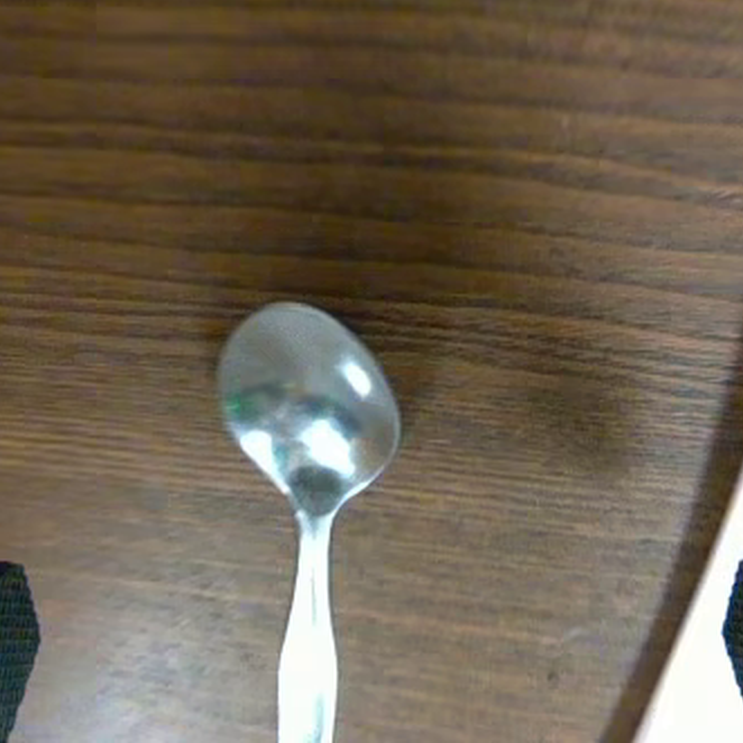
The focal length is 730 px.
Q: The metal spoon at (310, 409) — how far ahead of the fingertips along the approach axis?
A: I'd say 2.3 centimetres.
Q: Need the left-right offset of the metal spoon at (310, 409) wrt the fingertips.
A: 1.0 centimetres left, more or less.
